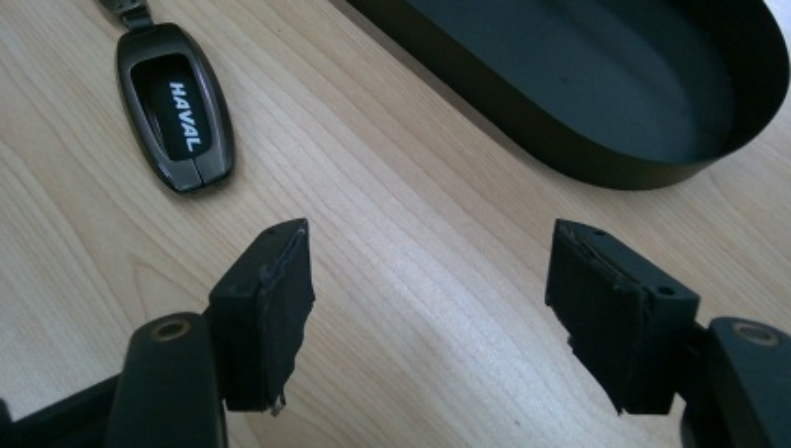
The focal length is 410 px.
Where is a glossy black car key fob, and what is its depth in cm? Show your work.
Location: (172, 94)
Edges: (126, 103), (214, 74)
Size in the image = sqrt((214 - 126)^2 + (103 - 74)^2) = 93 px
Real size: about 4.0 cm
Distance = focal length * real size / size in the image = 410 * 4.0 / 93 = 17.6 cm
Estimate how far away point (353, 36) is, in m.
0.221
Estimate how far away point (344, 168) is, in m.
0.193
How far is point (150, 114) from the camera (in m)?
0.177
